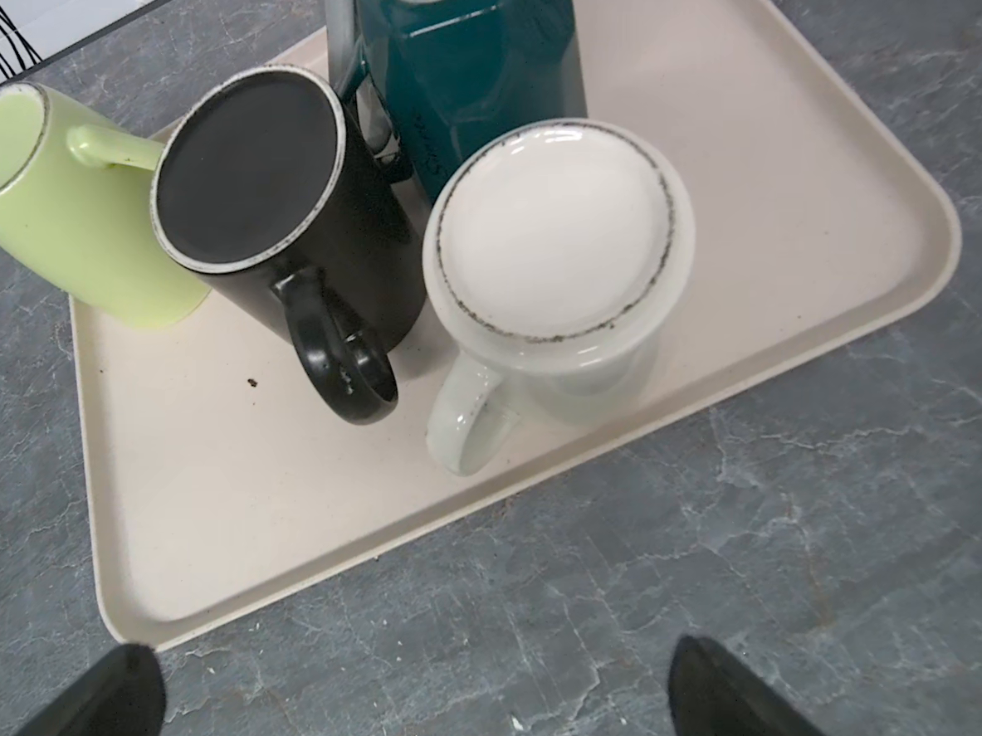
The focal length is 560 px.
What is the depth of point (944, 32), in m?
0.230
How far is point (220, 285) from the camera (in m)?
0.192
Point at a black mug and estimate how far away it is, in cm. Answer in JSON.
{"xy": [273, 202], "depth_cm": 18.7}
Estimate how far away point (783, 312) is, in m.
0.216
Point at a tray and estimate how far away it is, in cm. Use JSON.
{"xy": [245, 493], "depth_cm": 26.7}
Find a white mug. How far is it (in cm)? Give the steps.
Location: (560, 234)
Opposite edges: (429, 299), (682, 293)
Apparent span = sqrt((682 - 429)^2 + (299 - 293)^2) = 253 px
True span ≈ 7.4 cm
Distance from the camera = focal length * true span / apparent span = 560 * 7.4 / 253 = 16.4 cm
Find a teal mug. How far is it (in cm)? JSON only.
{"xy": [466, 6], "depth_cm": 16.6}
